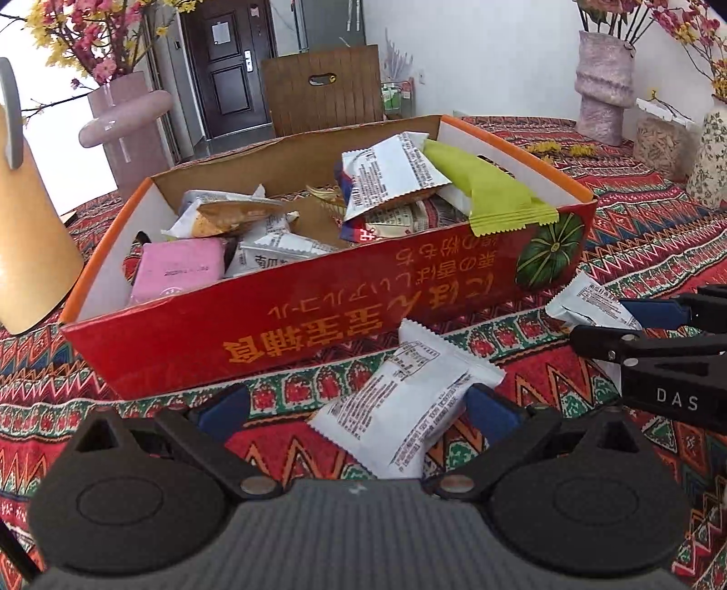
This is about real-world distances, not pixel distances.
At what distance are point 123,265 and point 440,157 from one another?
23.9 cm

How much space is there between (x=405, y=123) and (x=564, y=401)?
0.307 metres

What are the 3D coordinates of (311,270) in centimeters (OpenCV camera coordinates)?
(-2.1, -1.4, 14.6)

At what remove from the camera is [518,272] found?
189 millimetres

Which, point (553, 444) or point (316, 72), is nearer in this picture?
point (553, 444)

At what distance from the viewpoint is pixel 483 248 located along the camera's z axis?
0.544ft

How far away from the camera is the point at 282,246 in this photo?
0.179 m

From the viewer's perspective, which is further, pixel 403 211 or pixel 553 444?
pixel 403 211

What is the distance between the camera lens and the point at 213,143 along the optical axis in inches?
144.56

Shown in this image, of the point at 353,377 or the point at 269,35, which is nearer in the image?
the point at 353,377

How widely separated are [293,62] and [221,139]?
11.504 feet

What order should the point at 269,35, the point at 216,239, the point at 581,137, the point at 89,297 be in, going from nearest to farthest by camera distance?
the point at 89,297, the point at 216,239, the point at 581,137, the point at 269,35

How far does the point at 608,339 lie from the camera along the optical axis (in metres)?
0.138

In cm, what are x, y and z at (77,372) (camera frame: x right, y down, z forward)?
(-21.4, 5.3, 18.9)

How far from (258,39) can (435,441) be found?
4871mm

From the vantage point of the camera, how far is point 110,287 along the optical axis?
7.08 inches

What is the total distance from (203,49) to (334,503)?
193.73 inches

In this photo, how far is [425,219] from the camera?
188 mm

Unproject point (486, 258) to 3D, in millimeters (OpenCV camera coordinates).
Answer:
(69, -24, 172)

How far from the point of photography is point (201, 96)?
3.522 m

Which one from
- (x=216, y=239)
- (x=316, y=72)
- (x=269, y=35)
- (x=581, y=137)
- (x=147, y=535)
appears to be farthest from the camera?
(x=269, y=35)

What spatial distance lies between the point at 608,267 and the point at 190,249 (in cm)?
32.3

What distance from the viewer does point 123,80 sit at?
29.3 centimetres
